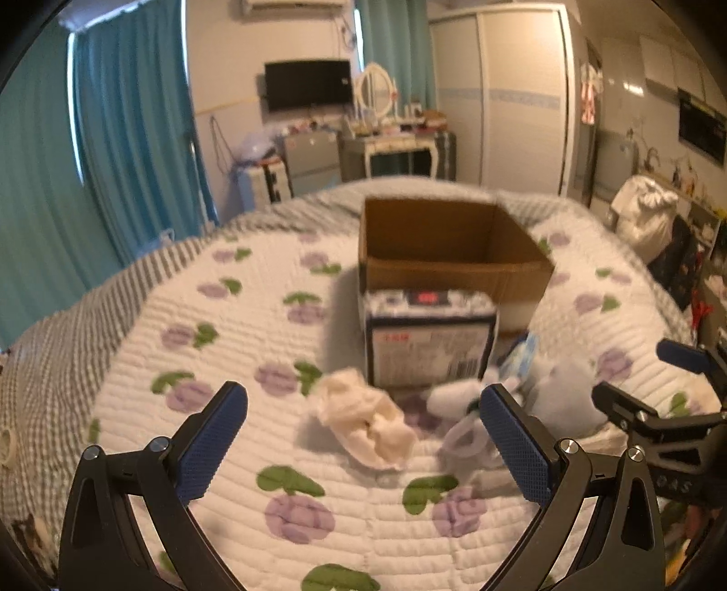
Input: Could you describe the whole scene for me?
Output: Black gripper jaws with blue pads reach over a bed covered in a white quilt with purple and green flowers, where an open brown cardboard box stands behind a smaller printed package and some crumpled soft items. Behind the bed are teal curtains, a wall-mounted screen, a white dressing table with an oval mirror and a pale sliding-door wardrobe. On the right, another part of the room has a second screen on the wall and cluttered shelves.
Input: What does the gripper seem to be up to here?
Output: It seems to be sorting or packing the loose items into the open cardboard box.
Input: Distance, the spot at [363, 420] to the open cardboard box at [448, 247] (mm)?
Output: Around 324 mm
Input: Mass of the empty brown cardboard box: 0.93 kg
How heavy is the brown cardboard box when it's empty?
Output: The empty brown cardboard box has a mass of 0.93 kg.
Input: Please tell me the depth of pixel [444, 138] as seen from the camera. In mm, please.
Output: Around 2094 mm
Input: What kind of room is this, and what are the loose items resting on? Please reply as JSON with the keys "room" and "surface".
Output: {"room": "bedroom", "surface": "white quilted bedding with purple and green floral motifs"}
